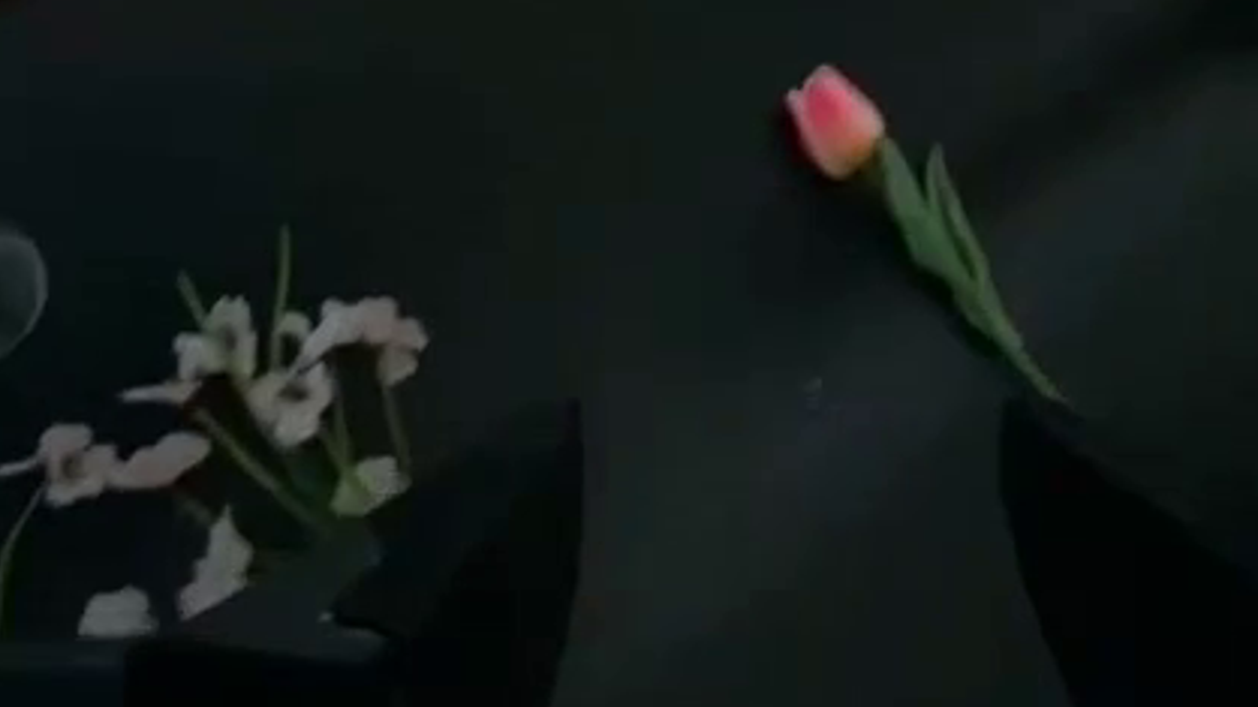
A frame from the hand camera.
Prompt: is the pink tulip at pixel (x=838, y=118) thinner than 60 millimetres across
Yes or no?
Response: Yes.

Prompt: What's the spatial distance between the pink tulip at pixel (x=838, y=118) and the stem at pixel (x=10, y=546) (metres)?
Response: 0.355 metres.

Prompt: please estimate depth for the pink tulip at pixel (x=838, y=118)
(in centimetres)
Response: 43.5 centimetres.

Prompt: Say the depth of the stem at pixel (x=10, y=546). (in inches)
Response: 13.0 inches.

